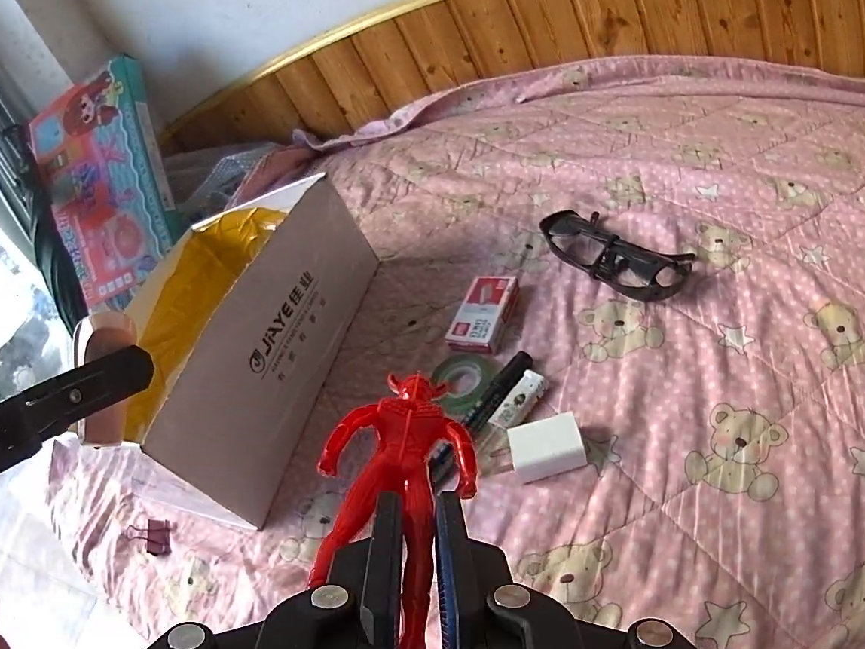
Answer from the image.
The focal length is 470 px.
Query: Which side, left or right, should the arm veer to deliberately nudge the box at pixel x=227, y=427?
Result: left
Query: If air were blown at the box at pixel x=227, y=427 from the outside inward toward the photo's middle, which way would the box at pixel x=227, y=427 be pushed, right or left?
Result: right
